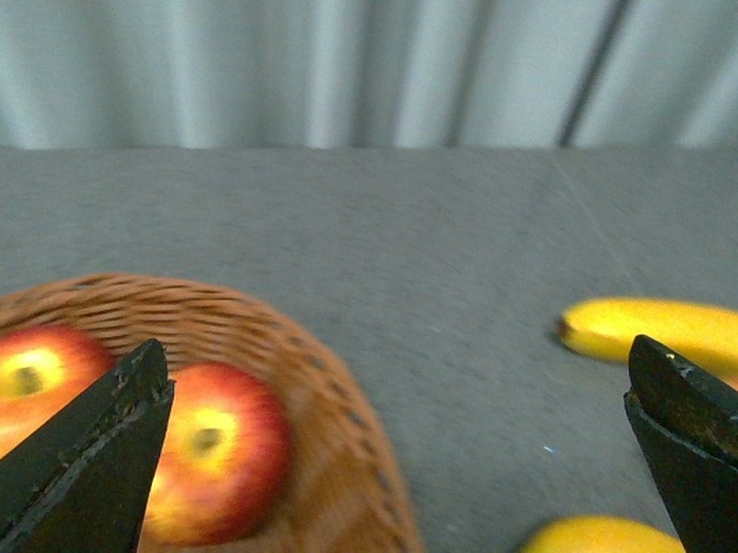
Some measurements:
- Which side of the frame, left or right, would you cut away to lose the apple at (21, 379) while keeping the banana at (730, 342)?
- Left.
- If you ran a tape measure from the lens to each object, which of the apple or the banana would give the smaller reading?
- The apple.
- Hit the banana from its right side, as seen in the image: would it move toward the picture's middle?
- Yes.
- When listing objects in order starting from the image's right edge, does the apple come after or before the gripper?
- After.
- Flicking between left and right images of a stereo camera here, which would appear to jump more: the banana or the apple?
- The apple.
